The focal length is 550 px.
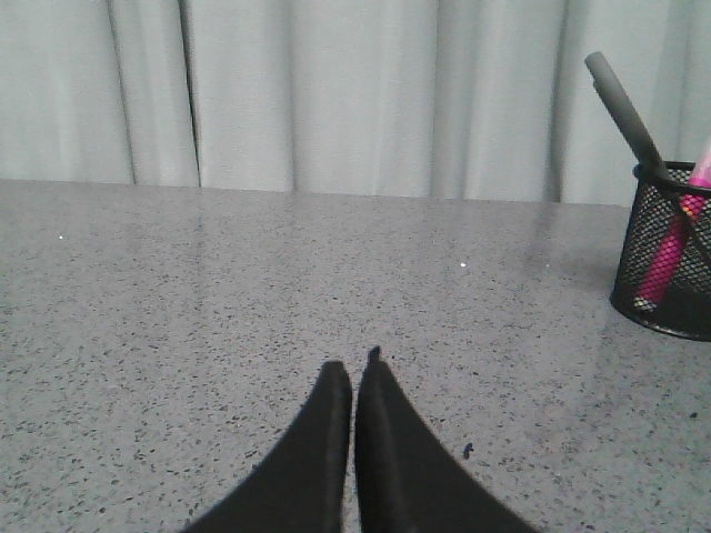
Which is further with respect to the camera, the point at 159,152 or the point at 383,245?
the point at 159,152

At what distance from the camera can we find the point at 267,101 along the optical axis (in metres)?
0.592

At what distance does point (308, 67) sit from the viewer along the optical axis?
24.05 inches

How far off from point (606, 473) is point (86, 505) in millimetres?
209

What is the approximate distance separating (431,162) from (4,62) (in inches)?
18.32

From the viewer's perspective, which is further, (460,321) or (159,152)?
(159,152)

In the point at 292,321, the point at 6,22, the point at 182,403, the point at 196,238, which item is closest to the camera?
the point at 182,403

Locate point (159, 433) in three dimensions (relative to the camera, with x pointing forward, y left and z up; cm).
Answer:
(24.5, 8.7, -8.4)

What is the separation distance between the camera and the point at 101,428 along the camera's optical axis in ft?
0.813

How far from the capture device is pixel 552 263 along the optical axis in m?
0.459

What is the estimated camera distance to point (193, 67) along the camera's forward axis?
0.578 meters

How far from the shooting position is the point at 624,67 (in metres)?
0.589

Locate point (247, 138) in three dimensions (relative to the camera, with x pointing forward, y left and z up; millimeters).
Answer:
(607, 121, 118)

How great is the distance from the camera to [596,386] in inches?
11.55

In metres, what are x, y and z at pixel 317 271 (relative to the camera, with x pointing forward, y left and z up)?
(0.422, 0.030, -0.021)

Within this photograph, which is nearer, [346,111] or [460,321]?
[460,321]

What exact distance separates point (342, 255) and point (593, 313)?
194mm

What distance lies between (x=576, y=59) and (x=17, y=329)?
0.580m

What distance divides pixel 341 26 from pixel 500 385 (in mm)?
439

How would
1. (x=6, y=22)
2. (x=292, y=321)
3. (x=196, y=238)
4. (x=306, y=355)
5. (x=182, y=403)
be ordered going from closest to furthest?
(x=182, y=403), (x=306, y=355), (x=292, y=321), (x=196, y=238), (x=6, y=22)

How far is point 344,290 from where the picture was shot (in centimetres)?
39.2

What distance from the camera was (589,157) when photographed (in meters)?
0.632

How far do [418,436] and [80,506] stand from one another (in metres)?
0.182
